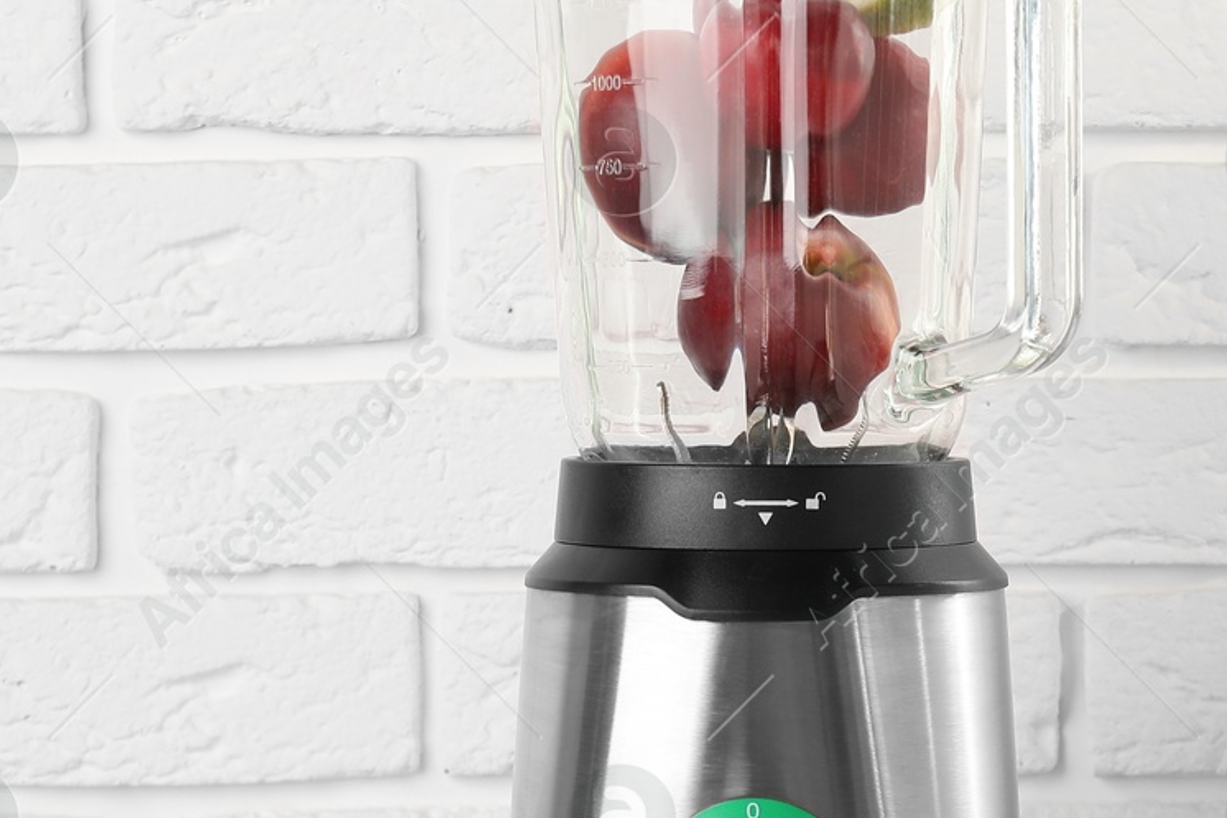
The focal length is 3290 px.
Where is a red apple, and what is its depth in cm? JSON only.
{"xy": [662, 145], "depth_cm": 99.5}
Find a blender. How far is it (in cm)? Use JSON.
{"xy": [772, 517], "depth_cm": 94.3}
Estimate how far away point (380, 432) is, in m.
1.21
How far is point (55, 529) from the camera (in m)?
1.21
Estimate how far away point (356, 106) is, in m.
1.21
